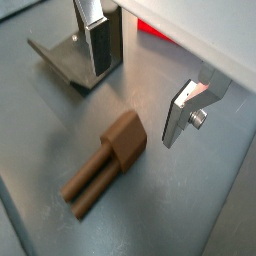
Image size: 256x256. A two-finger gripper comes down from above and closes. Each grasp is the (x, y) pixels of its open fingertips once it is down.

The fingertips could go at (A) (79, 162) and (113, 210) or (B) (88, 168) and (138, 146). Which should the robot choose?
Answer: A

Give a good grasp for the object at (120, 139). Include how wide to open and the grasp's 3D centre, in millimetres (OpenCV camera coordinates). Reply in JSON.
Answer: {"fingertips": [[97, 141], [126, 180]], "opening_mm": 52, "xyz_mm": [-16, 28, 183]}

